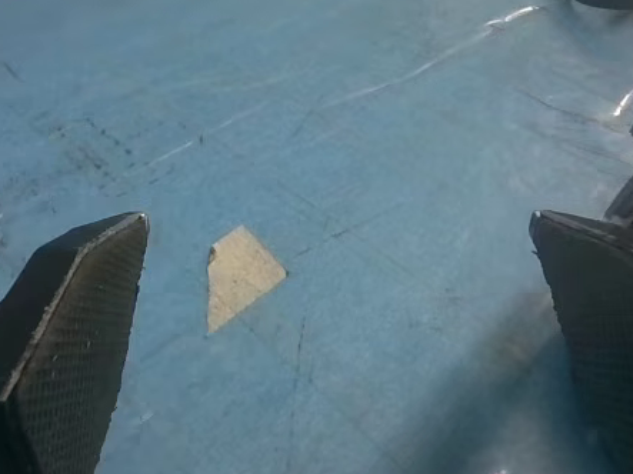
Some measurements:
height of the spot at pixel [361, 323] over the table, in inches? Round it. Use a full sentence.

Relative to the table, the height of the spot at pixel [361, 323] is 0 inches.

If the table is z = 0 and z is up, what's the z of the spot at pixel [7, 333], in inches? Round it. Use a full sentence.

The spot at pixel [7, 333] is 3 inches above the table.

